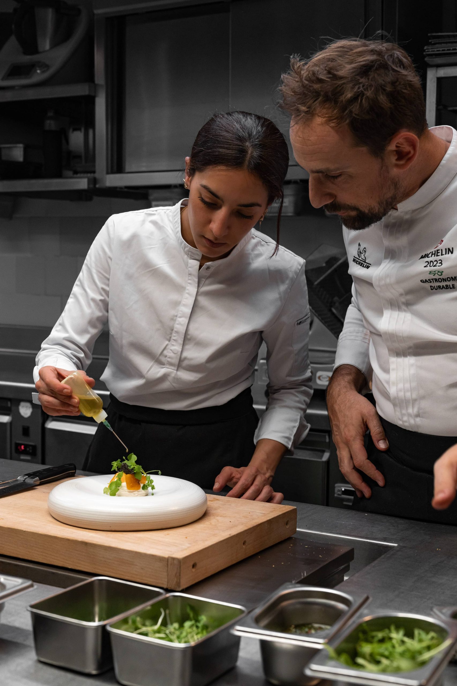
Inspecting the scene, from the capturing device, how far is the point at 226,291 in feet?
5.87

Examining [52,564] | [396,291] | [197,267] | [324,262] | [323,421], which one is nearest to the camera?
[52,564]

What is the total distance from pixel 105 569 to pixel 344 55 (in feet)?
3.13

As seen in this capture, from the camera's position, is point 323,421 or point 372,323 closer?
point 372,323

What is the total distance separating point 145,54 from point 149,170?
0.49 m

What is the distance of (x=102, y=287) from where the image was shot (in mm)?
1789

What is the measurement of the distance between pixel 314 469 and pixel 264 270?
1.02 m

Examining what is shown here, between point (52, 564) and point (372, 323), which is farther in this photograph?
point (372, 323)

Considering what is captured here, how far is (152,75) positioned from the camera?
3197 mm

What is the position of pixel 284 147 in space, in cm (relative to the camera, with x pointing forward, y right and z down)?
(161, 12, -43)

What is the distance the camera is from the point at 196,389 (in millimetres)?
1753

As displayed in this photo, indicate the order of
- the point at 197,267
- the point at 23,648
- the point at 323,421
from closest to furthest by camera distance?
the point at 23,648, the point at 197,267, the point at 323,421

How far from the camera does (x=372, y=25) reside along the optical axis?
2.74m

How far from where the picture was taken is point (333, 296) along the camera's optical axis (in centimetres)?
296

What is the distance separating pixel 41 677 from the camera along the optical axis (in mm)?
849

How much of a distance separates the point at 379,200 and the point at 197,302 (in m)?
0.56

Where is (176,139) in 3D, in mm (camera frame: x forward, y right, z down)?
(3176, -223, -872)

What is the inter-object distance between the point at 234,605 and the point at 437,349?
0.70 m

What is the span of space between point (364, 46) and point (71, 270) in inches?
105

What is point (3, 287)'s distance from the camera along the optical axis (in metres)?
3.98

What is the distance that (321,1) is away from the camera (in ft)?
9.33

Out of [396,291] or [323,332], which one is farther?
[323,332]

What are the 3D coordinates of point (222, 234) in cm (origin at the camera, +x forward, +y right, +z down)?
(155, -1, -23)
